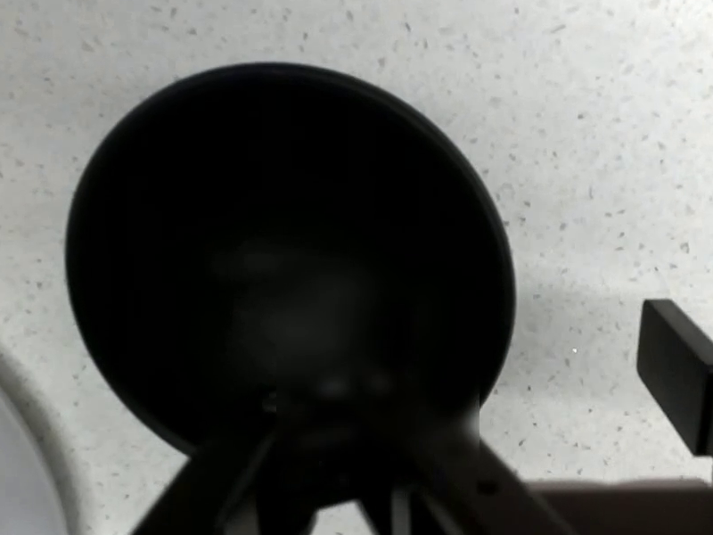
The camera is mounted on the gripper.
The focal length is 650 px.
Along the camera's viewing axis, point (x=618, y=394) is nine inches out.
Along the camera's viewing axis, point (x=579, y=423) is ten inches out.
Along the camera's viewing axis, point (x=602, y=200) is eight inches out.
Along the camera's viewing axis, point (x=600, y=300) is nine inches out.
